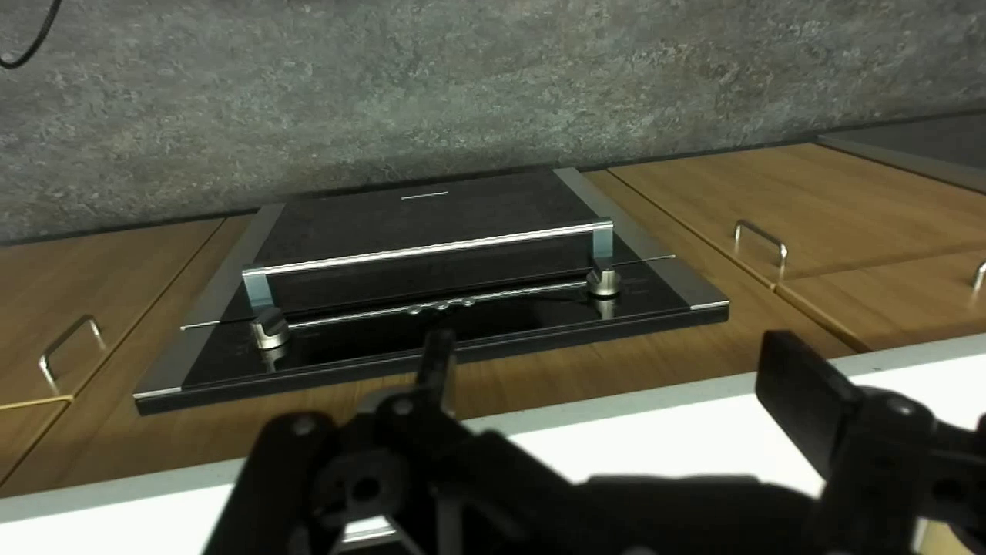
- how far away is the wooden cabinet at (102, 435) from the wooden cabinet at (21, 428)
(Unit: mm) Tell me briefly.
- ~94 millimeters
